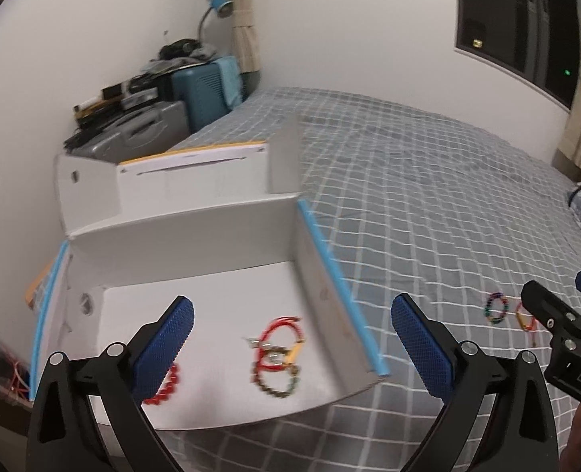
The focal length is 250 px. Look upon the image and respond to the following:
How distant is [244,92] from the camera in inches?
44.71

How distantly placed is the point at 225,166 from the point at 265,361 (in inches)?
15.24

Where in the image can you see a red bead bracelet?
(163, 389)

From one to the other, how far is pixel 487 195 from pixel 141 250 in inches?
35.01

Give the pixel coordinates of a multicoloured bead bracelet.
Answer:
(497, 309)

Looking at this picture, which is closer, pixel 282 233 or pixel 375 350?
pixel 375 350

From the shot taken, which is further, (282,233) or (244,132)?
(244,132)

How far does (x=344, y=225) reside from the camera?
0.451 meters

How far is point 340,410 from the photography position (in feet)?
0.728

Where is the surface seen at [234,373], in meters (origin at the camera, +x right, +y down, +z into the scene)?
(-0.066, 0.163, 0.255)

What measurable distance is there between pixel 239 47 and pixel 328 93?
0.487 metres

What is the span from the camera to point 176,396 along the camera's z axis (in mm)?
224

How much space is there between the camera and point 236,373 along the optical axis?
25.5 cm

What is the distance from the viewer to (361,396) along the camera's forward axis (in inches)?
9.10

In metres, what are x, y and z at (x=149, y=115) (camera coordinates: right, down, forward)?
(-0.482, -0.408, 0.667)

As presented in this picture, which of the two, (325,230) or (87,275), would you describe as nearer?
(87,275)

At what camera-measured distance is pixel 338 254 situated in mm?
394

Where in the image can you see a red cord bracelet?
(282,341)

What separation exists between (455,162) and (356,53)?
2.199 ft

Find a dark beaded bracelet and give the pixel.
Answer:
[276,381]

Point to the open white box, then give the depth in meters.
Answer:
(214, 225), 0.299 meters

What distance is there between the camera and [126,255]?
0.944 ft
